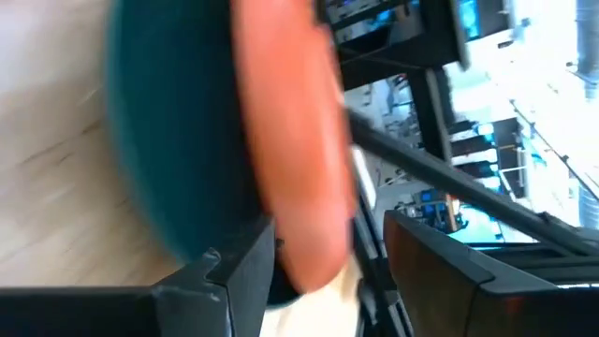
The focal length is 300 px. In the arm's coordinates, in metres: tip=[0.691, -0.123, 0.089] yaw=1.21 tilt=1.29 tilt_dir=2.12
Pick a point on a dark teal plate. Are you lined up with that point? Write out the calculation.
Dark teal plate: at (169, 141)
Going straight down, the gripper lands at: (193, 245)
Error right in the image ≈ -0.024 m
Error up in the image ≈ 0.041 m
Image right, in the arm's axes = (cos(yaw), sin(yaw)) = (cos(1.21), sin(1.21)) = (0.353, 0.936)
Image up, in the arm's axes = (-sin(yaw), cos(yaw)) = (-0.936, 0.353)
Move = error right × image right + error up × image up = -0.024 × (0.353, 0.936) + 0.041 × (-0.936, 0.353) = (-0.047, -0.008) m
New position = tip + move = (0.691, -0.123) + (-0.047, -0.008) = (0.644, -0.131) m
Length of the move = √((-0.047)² + (-0.008)²) = 0.048 m
Lined up (within 0.02 m)? 0.048 ≥ 0.02, so no
